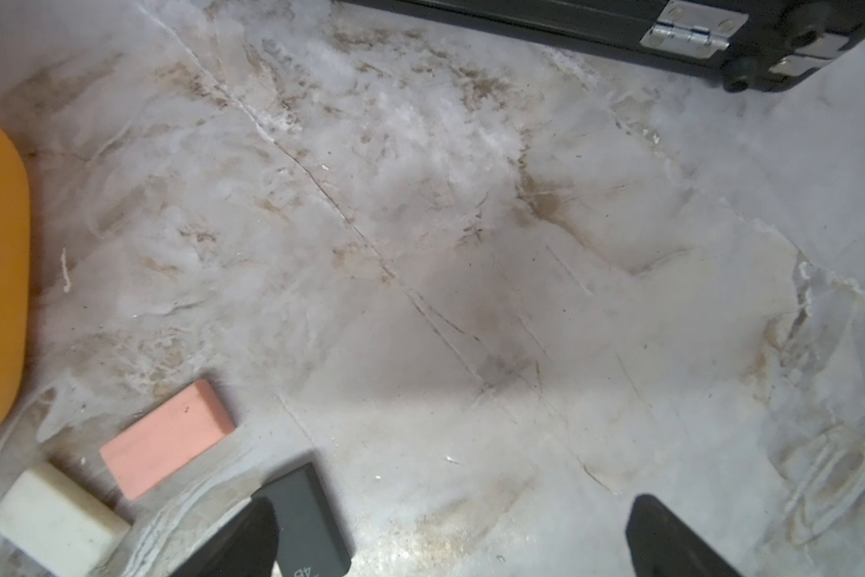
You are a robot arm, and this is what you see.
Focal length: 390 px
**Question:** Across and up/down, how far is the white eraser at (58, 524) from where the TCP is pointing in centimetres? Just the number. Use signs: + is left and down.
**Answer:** [15.8, 5.5]

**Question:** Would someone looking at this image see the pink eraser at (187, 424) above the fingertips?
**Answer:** yes

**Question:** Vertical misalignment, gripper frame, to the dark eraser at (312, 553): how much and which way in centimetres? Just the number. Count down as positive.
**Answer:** 6.9

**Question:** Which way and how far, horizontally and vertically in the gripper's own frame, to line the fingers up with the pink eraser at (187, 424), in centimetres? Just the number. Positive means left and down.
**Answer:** [11.1, 2.6]

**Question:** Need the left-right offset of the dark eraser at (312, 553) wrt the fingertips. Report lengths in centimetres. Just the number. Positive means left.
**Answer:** 5.9

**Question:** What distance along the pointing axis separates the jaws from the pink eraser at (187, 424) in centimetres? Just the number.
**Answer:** 5.7

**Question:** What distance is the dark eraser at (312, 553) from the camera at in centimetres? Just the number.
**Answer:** 15.7

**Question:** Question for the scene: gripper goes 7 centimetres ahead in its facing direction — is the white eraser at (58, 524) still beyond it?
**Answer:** no

